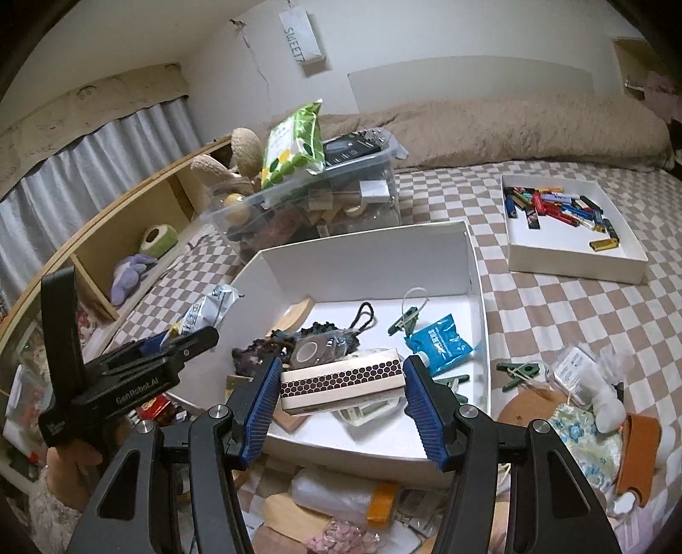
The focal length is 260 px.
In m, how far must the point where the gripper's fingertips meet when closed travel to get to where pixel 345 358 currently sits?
0.154

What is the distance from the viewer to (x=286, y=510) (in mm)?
179

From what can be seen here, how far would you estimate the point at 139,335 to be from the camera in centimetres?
51.1

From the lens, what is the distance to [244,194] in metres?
0.424

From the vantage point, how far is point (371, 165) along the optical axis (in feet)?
1.163

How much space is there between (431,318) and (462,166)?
64.1 centimetres

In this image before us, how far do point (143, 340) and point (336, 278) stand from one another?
277 mm

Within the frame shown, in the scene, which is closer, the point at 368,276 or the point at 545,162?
the point at 368,276

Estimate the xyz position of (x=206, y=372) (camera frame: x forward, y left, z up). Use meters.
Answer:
(0.292, 0.174, -0.101)

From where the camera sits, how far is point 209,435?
0.197 feet

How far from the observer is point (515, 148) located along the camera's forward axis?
60.1cm

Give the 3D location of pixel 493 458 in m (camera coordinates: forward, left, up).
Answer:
(0.051, -0.039, -0.043)

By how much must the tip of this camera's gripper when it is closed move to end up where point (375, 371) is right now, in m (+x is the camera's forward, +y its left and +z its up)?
(-0.020, -0.013, 0.003)

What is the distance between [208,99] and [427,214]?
1.336 meters

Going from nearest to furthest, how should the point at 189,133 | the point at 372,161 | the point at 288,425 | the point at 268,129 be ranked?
the point at 288,425
the point at 372,161
the point at 268,129
the point at 189,133

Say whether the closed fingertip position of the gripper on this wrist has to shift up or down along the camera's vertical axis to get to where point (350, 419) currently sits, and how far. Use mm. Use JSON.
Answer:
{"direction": "down", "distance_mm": 86}

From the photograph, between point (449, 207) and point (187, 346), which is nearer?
point (187, 346)

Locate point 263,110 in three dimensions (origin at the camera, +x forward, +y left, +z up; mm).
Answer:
(1022, 393, 895)

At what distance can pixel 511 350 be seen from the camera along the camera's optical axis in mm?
262

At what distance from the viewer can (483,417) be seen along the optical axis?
2.66 inches

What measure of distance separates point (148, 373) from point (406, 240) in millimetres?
304

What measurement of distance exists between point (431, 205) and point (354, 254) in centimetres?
32.8

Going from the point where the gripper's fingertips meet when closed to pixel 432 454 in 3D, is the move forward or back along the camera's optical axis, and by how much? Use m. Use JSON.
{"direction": "back", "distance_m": 0.061}

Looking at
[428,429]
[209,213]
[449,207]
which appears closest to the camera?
[428,429]

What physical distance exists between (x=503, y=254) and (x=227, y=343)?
456mm

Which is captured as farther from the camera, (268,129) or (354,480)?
(268,129)

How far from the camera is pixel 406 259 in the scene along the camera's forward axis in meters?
0.338
